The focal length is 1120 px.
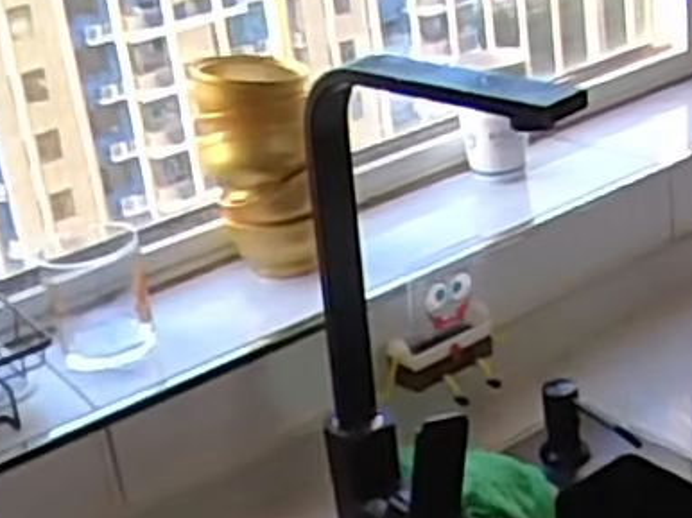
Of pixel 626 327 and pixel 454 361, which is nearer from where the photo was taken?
pixel 454 361

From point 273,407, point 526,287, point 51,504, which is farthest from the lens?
point 526,287

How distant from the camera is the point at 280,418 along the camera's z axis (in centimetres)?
80.9

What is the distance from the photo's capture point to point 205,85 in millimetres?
839

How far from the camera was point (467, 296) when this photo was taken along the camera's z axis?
86.0 centimetres

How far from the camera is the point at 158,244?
2.966 ft

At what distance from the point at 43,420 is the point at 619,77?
663 millimetres

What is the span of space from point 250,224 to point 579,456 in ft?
0.984

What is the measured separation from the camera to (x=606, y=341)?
3.151ft

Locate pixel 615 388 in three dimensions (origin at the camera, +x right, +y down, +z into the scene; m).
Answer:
(0.216, 0.103, 0.918)

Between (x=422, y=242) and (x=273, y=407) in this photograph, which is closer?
(x=273, y=407)

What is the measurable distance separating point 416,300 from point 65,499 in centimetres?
29.5

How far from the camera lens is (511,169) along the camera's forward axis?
1002mm

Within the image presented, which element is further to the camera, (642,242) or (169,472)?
(642,242)

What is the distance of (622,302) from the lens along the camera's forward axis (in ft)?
3.186

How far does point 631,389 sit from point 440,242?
0.684 ft

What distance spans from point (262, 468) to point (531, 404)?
9.58 inches

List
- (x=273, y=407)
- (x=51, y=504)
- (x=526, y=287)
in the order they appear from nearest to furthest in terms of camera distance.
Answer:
(x=51, y=504)
(x=273, y=407)
(x=526, y=287)

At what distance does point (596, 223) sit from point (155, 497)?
434 millimetres

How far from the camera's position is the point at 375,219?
99.7 cm

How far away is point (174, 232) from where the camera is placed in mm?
918

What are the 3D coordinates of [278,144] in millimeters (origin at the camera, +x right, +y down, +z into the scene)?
(-51, -88, 846)

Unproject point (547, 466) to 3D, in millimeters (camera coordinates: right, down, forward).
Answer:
(145, 150, 828)
